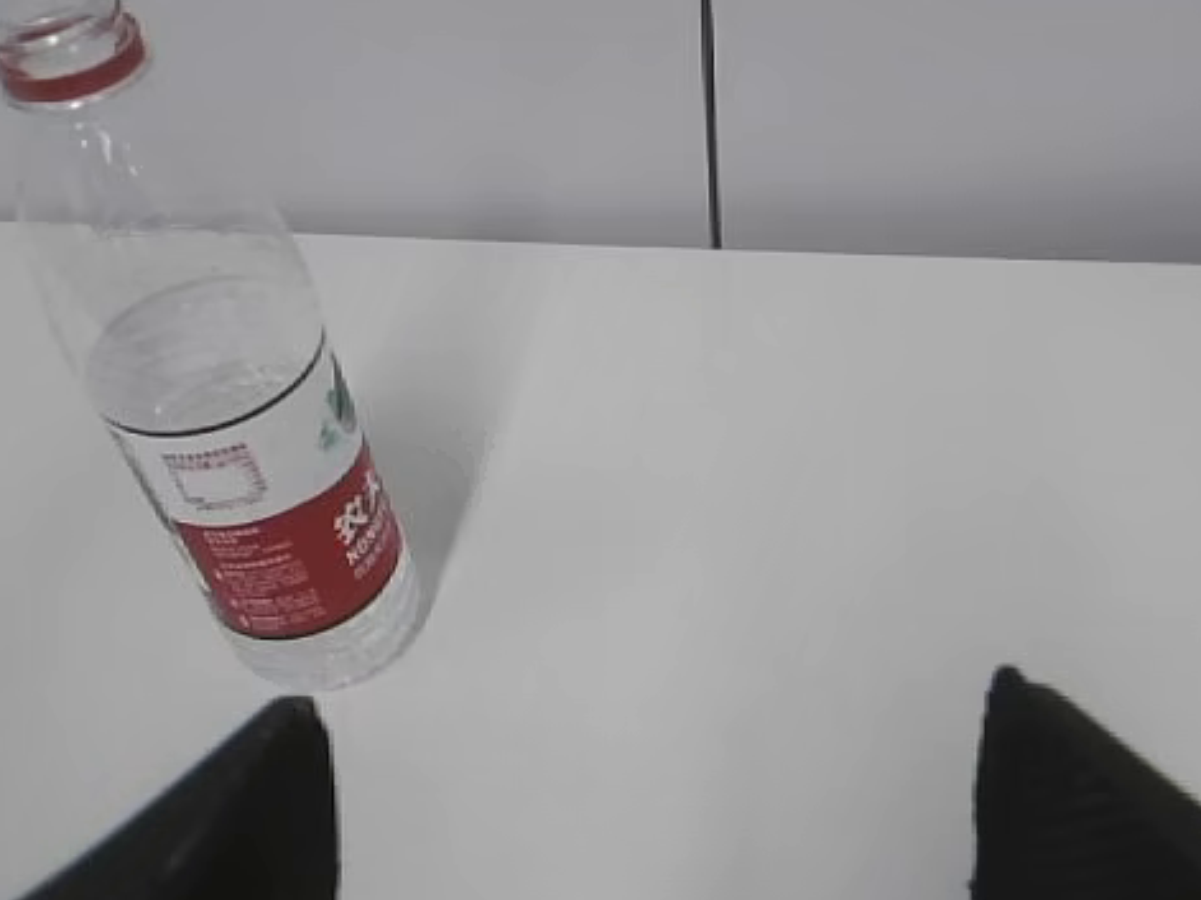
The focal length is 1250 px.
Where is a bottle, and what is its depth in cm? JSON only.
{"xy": [182, 304], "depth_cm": 29.6}
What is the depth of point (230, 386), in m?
0.313
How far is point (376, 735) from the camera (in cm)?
40.0
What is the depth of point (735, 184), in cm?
55.0
